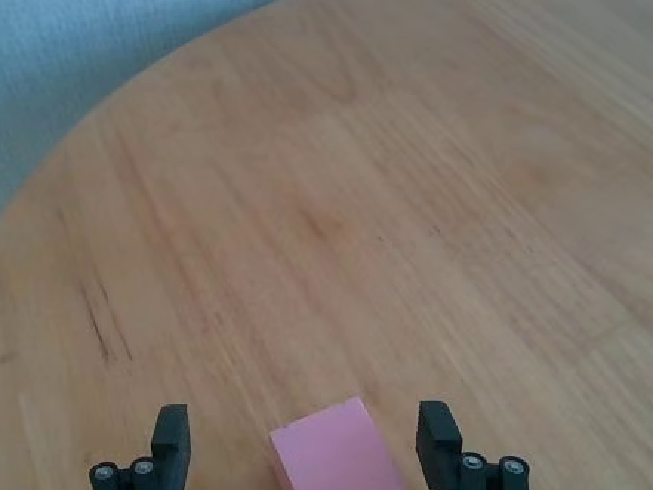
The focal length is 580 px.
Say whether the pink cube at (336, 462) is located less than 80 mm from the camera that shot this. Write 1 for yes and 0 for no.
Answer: 0
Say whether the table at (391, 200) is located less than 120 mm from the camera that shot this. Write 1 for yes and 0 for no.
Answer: 0
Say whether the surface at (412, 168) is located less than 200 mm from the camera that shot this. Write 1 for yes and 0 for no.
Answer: 0
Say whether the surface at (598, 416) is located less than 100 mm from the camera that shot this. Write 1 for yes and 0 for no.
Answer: 0
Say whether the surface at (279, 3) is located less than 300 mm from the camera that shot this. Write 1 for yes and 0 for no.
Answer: 0
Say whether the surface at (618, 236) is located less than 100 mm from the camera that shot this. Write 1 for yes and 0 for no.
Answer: 0
